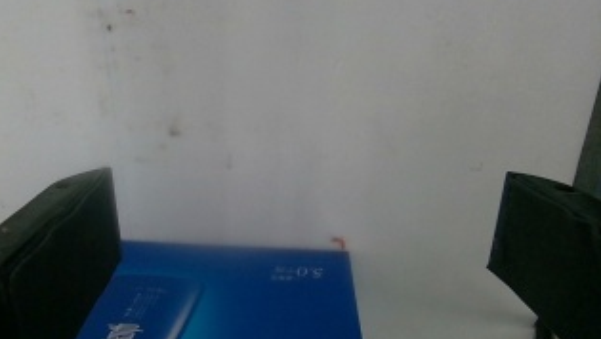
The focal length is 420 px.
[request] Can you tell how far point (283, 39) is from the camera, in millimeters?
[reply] Depth: 247 mm.
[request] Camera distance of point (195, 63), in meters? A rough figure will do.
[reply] I'd estimate 0.25 m.
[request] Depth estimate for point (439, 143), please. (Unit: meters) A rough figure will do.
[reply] It's roughly 0.27 m from the lens.
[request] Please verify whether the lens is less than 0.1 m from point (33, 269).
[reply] Yes.
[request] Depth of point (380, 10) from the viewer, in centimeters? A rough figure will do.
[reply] Somewhere near 24 cm.
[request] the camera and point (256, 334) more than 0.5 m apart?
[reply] No.
